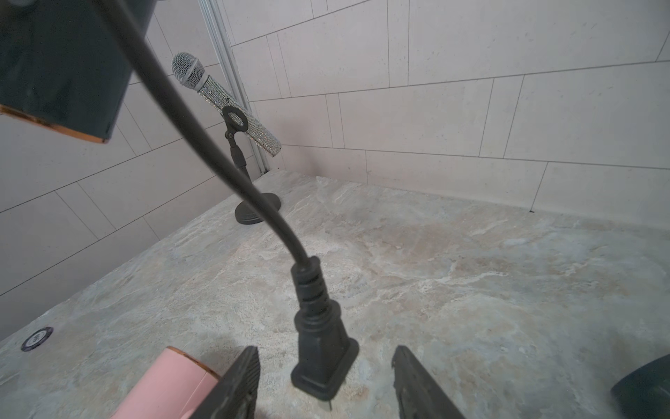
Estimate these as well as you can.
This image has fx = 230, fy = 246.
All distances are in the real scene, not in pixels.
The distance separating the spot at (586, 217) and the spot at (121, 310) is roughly 79 centimeters.
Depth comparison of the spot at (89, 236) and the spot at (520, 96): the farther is the spot at (89, 236).
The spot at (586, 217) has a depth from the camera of 37 centimeters.
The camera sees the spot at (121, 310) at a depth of 42 centimeters.
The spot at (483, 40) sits 36 centimeters from the camera.
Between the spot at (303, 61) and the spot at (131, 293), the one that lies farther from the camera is the spot at (303, 61).
